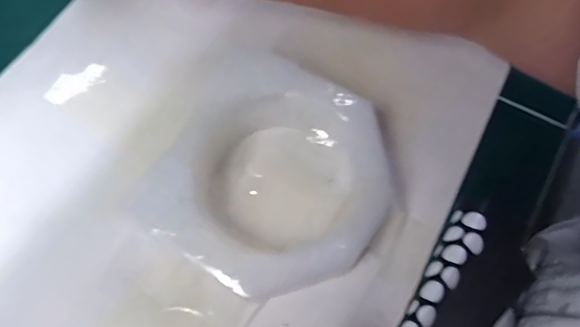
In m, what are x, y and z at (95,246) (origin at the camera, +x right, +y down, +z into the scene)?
(-0.127, 0.054, 0.285)

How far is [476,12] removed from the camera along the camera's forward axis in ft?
1.187

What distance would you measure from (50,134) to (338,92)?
21.4 centimetres

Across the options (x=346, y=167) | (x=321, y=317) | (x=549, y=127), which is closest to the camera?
(x=321, y=317)

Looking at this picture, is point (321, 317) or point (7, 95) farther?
point (7, 95)

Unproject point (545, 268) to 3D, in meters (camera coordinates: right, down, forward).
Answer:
(0.174, 0.071, 0.298)

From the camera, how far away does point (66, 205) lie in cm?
30.0

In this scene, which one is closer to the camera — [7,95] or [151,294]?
[151,294]

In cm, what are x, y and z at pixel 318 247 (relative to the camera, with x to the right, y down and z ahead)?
(1.8, 5.3, 27.9)

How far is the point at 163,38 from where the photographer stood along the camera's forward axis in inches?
13.76

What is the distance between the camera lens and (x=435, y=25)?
0.400 m

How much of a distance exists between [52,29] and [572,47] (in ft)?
1.407

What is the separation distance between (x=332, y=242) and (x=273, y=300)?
51 millimetres

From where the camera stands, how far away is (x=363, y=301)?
0.884 ft

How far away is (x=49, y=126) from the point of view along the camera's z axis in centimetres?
32.9

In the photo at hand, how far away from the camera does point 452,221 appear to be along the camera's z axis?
0.707ft

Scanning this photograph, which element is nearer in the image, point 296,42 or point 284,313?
point 284,313

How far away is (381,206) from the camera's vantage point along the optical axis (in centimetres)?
27.2

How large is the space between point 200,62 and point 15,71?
15.3 centimetres

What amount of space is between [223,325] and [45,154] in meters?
0.181

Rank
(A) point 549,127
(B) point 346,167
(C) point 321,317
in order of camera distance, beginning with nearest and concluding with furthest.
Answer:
(C) point 321,317
(B) point 346,167
(A) point 549,127

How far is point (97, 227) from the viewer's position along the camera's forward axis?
29.0 cm

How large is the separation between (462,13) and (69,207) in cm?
34.4
